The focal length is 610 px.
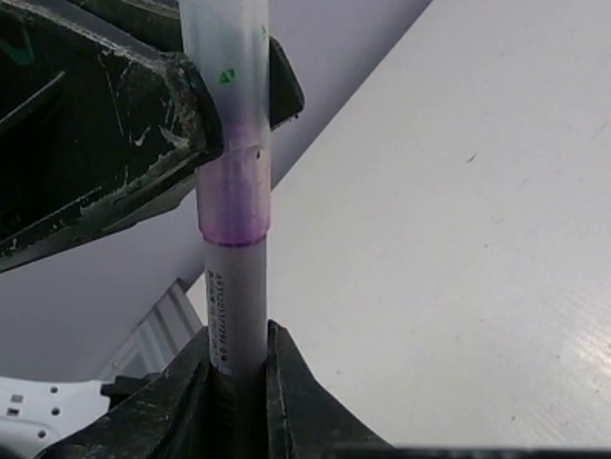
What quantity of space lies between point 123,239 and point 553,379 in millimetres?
495

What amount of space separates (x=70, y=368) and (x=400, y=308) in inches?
18.20

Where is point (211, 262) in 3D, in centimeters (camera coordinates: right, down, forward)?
(-1.6, 0.6, 10.2)

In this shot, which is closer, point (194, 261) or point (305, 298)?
point (305, 298)

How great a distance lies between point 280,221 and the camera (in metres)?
0.700

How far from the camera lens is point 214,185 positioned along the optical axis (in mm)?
95

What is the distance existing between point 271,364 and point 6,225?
0.071 m

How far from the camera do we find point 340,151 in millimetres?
695

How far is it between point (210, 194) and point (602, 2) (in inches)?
22.57

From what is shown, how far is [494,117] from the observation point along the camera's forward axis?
56.9 centimetres

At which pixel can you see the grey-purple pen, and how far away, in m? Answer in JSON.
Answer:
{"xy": [231, 293], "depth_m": 0.104}

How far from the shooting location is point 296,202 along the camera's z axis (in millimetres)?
698

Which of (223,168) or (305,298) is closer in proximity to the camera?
(223,168)

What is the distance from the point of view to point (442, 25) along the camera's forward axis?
695mm

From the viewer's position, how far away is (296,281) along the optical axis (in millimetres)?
626

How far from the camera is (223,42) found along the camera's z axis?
84mm

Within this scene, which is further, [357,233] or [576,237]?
[357,233]

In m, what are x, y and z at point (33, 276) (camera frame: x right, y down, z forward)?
(-0.315, 0.054, 0.678)
